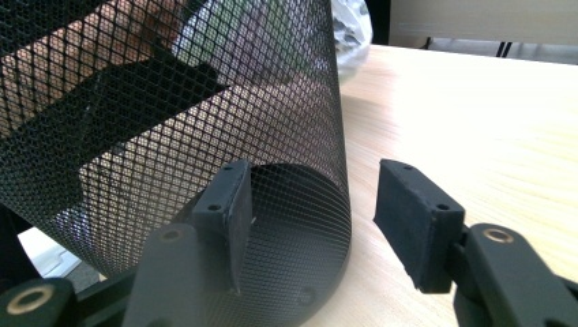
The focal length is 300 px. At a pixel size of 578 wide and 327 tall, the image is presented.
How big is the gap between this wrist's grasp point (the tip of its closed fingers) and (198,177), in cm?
5.6

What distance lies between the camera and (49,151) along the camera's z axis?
0.393 ft

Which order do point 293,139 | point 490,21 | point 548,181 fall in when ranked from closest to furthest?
point 293,139 → point 548,181 → point 490,21

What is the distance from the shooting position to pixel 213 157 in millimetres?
137

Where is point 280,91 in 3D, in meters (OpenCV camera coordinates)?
(-0.004, -0.037, 0.152)

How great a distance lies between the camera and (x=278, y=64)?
14.7 cm

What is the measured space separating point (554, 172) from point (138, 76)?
13.37 inches

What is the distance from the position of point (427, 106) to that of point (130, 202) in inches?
14.87

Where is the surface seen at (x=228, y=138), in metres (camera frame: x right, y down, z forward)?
(-0.029, -0.012, 0.143)

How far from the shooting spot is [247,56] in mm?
137

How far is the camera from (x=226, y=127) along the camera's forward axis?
0.473ft

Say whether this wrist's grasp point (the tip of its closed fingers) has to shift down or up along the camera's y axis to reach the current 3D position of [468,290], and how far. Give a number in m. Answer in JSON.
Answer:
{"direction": "down", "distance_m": 0.022}

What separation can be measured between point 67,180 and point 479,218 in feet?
0.950

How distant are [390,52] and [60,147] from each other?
1.865 feet

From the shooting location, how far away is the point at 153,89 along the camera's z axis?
0.416 feet

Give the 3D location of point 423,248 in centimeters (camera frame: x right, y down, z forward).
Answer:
(3.4, 2.2, 7.5)

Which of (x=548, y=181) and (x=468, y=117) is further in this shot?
(x=468, y=117)

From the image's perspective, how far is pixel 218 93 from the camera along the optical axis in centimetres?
13.8

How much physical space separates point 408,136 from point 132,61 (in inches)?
12.63

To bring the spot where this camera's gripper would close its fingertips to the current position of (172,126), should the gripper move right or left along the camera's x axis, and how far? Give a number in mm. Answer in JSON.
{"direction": "left", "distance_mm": 62}

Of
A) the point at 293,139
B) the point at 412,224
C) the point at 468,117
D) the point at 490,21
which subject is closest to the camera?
the point at 412,224

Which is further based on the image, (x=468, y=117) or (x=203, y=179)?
(x=468, y=117)

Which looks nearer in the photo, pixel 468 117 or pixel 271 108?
pixel 271 108

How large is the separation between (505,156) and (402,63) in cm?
27.7

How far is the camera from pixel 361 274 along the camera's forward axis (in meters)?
0.240

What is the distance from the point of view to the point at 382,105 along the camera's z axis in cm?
42.7

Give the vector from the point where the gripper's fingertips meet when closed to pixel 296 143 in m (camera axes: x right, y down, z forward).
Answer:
(-0.004, -0.018, 0.056)
